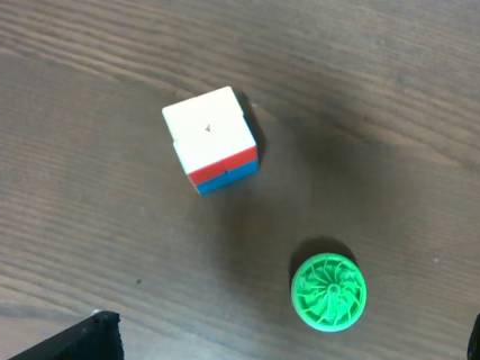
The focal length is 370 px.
So how far away from us is the colourful cube @ (214, 141) in this picture?

23.7 cm.

Compared to 2 cm, is the colourful cube @ (214, 141) wider? (Y/N)

Y.

